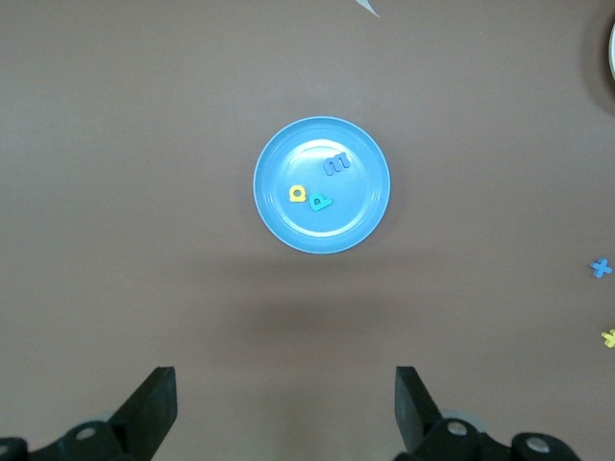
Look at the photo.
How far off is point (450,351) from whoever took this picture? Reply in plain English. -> Point (450,351) lies at roughly 59.4cm from the camera.
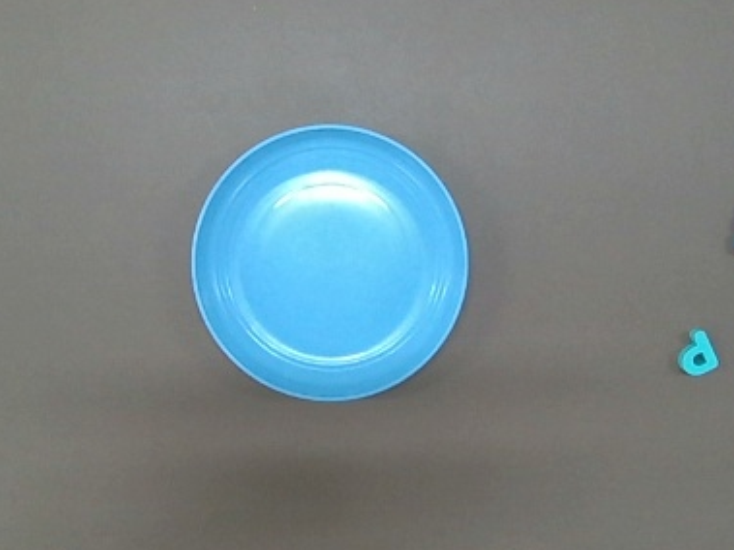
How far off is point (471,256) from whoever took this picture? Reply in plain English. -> Point (471,256) lies at roughly 56.1cm from the camera.
